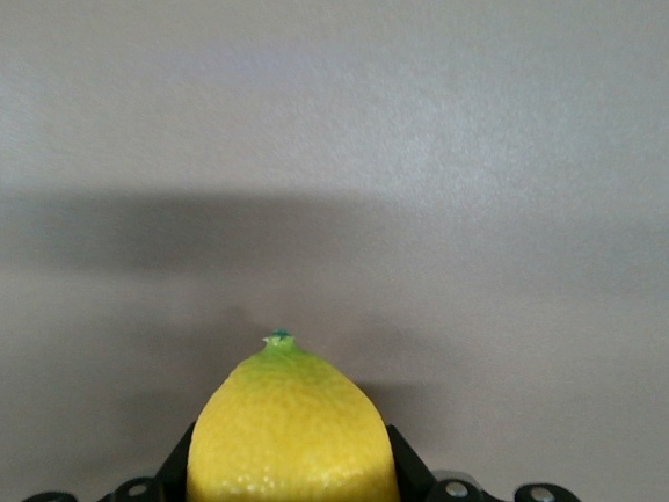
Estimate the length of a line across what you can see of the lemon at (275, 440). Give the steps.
Physical size ≈ 5.4 cm
Opposite edges: (191, 440), (387, 440)
Size in the image = 387 - 191 = 196 px
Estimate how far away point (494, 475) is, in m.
0.19
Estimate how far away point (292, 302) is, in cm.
17.5
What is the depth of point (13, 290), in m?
0.17
